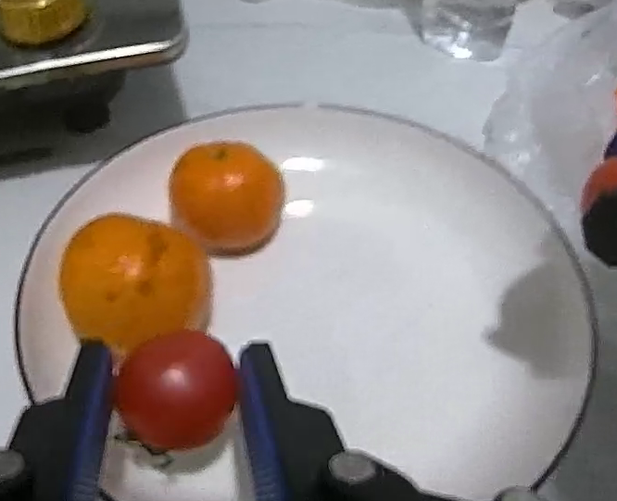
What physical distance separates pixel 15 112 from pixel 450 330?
0.692 feet

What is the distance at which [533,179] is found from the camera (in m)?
0.236

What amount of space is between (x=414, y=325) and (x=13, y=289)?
14.5 cm

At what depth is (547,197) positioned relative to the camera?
0.231 m

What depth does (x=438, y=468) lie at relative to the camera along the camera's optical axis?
0.482 feet

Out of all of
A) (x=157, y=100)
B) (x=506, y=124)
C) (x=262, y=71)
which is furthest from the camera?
(x=262, y=71)

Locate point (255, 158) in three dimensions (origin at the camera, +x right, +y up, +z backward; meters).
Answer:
(-0.018, 0.031, -0.192)

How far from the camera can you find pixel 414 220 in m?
0.219

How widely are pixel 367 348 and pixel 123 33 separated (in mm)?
148

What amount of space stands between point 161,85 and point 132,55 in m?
0.105

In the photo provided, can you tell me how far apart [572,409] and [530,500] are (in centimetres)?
7.2

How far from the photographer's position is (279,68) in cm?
32.1

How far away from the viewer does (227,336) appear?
176 millimetres

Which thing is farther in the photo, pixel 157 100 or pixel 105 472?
pixel 157 100

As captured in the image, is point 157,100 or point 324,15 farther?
point 324,15

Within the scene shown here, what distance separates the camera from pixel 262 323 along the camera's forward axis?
0.182 meters

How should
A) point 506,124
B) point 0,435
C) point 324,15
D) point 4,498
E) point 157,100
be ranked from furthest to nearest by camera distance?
point 324,15, point 157,100, point 506,124, point 0,435, point 4,498

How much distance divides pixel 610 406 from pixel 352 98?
20.4 cm

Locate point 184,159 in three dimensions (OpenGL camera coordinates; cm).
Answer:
(-4.2, 3.1, -18.8)

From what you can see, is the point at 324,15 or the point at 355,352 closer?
the point at 355,352

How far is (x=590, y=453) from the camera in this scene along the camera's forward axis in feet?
0.531

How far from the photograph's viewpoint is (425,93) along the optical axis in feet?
1.021

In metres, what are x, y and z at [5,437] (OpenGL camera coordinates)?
(-0.090, -0.060, -0.149)
